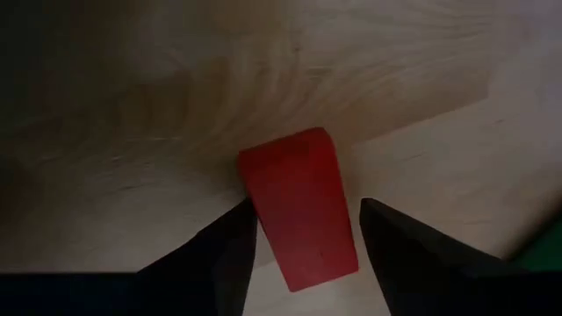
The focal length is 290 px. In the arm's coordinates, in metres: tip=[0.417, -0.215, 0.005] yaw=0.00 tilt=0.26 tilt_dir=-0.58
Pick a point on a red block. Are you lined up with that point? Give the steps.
Red block: at (301, 206)
Going straight down, the gripper lands at: (309, 210)
Gap right in the picture ≈ -0.006 m
Gap up in the picture ≈ 0.012 m
Picture right, in the arm's axes = (cos(yaw), sin(yaw)) = (cos(0.00), sin(0.00)) = (1.000, 0.000)
Picture up, in the arm's axes = (-sin(yaw), cos(yaw)) = (0.000, 1.000)
Move = gap right * picture right + gap up * picture up = -0.006 * (1.000, 0.000) + 0.012 * (0.000, 1.000) = (-0.006, 0.012) m
New position = tip + move = (0.417, -0.215) + (-0.006, 0.012) = (0.411, -0.203) m
Distance to move = sqrt((-0.006)^2 + 0.012^2) = 0.013 m
Lined up (within 0.02 m)? 0.013 < 0.02, so yes
